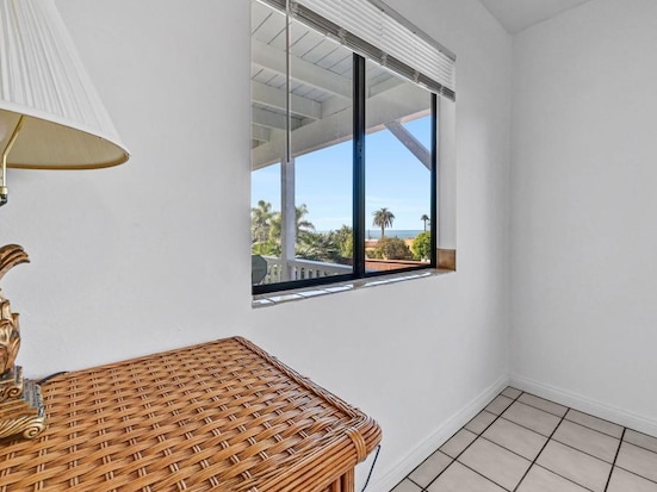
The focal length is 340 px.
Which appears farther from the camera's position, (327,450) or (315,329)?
(315,329)

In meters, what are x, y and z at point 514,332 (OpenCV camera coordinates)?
(1.35, 0.63, 2.39)

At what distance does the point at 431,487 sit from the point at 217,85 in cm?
181

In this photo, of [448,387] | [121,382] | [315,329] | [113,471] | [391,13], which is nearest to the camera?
[113,471]

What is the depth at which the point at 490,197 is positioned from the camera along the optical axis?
2168mm

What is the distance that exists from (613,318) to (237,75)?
2.40 meters

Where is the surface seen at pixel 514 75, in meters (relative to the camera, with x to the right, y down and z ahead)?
(1.32, -1.21, 2.33)

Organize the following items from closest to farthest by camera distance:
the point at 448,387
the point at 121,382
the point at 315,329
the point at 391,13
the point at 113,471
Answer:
1. the point at 113,471
2. the point at 121,382
3. the point at 315,329
4. the point at 391,13
5. the point at 448,387

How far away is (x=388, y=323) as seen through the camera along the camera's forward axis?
1.47 meters

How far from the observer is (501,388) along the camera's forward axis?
2337 mm

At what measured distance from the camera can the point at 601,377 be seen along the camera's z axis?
6.61ft

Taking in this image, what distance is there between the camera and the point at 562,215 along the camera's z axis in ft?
7.01

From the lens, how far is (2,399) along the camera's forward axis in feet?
1.67

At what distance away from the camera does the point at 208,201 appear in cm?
96

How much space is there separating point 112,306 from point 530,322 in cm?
247

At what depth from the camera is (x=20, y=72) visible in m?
0.38

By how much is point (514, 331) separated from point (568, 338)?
330 millimetres

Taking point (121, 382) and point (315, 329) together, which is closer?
point (121, 382)

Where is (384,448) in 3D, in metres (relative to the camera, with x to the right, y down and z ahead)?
(0.25, 0.89, 1.48)

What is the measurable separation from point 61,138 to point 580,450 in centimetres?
242

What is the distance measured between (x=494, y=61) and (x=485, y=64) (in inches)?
5.3

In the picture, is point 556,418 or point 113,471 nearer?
point 113,471

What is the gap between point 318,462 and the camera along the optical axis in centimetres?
46
